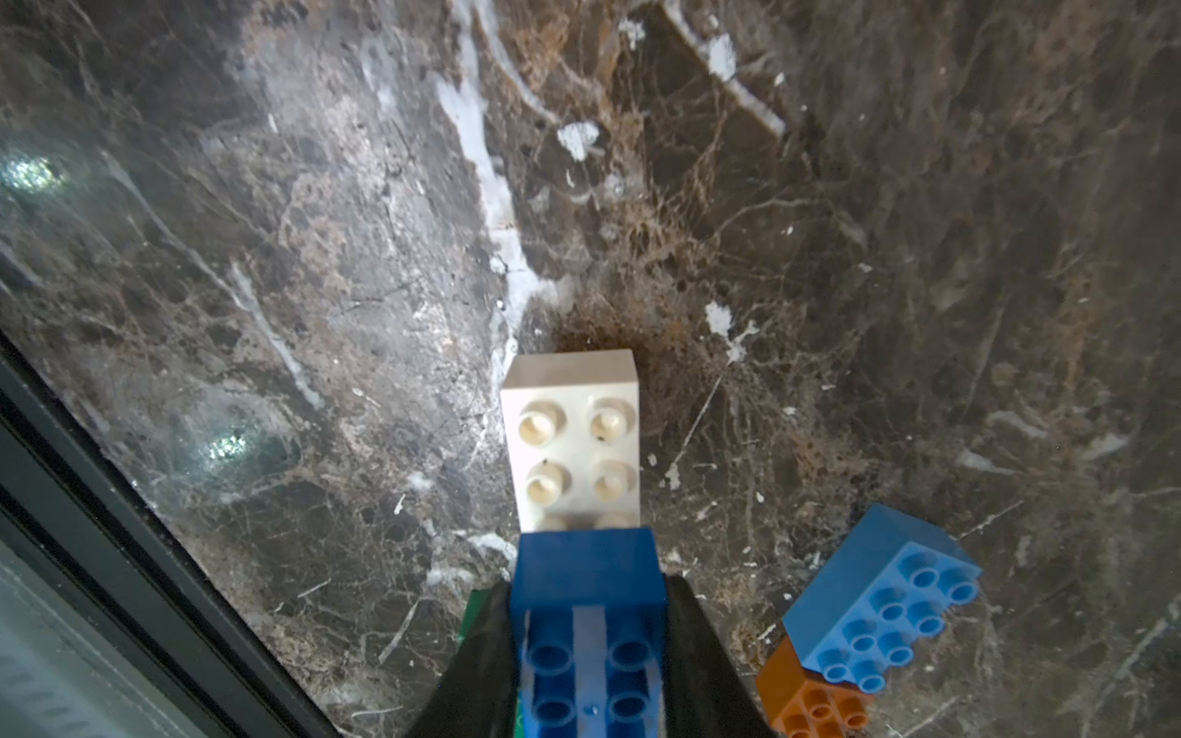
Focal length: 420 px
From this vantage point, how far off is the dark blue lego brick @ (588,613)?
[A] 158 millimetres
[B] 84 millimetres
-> [B] 84 millimetres
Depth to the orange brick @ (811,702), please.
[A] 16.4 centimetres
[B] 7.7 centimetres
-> [A] 16.4 centimetres
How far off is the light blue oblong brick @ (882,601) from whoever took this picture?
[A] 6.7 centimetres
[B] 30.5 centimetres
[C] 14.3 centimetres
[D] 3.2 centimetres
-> [C] 14.3 centimetres
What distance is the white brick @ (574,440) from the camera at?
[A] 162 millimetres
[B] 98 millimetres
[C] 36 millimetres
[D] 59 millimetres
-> [B] 98 millimetres
